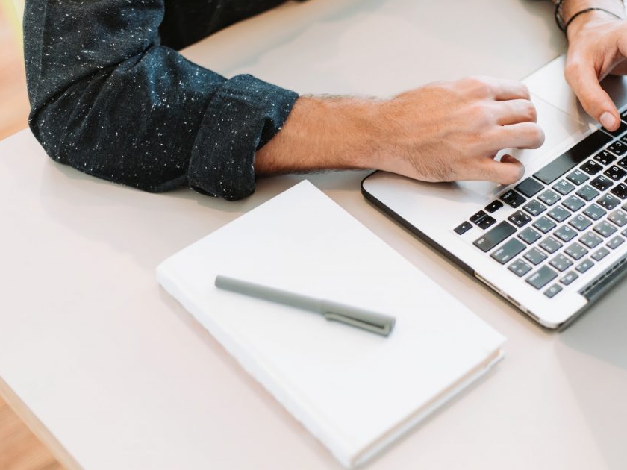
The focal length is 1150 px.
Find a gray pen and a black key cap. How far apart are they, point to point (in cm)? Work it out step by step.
Gray pen: at (312, 306), depth ~ 91.4 cm
Black key cap: at (572, 157), depth ~ 104.2 cm
Offset across the image ~ 26.7 cm
Depth offset = 104.2 - 91.4 = 12.8 cm
Total distance = sqrt(offset across the image**2 + depth offset**2) = sqrt(26.7**2 + 12.8**2) = 29.6 cm
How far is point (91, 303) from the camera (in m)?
0.961
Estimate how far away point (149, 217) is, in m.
1.029
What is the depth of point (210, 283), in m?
0.939
